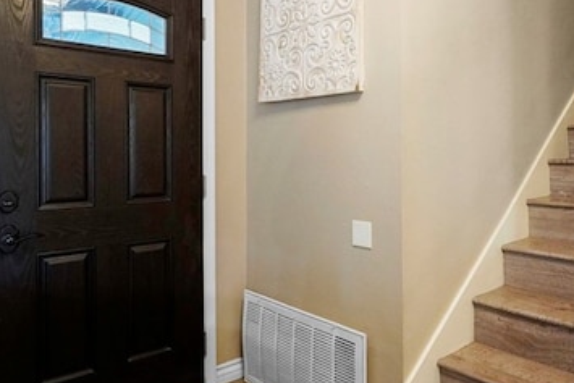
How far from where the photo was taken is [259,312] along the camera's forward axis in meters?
2.46

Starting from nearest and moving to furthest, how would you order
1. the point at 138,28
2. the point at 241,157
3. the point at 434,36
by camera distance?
the point at 434,36, the point at 138,28, the point at 241,157

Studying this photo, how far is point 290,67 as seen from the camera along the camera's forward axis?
2.17 m

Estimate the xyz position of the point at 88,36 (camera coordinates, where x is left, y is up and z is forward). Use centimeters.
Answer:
(87, 68, 204)

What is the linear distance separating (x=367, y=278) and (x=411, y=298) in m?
0.19

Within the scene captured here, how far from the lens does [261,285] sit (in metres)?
2.53

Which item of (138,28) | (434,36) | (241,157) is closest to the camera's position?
(434,36)

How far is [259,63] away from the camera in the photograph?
2388 mm

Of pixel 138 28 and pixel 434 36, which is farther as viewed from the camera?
pixel 138 28

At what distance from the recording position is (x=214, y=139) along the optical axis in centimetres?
245

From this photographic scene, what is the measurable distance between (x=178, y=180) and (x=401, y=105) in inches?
46.2

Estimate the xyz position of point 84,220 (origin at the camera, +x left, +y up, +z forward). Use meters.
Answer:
(0.87, -0.12, 2.08)

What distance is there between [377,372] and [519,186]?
117 centimetres

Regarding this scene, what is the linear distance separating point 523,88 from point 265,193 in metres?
1.40

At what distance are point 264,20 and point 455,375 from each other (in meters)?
1.82

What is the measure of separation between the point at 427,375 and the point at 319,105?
1.19 metres

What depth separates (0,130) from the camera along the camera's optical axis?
187cm

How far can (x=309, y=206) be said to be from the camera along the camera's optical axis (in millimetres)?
2209

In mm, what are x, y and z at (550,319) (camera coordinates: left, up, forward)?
(-1006, -481, 1807)

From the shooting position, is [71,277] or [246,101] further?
[246,101]

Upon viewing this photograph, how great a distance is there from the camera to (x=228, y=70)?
2.47 m

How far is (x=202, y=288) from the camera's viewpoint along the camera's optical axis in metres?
2.48

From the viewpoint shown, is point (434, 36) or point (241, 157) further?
point (241, 157)
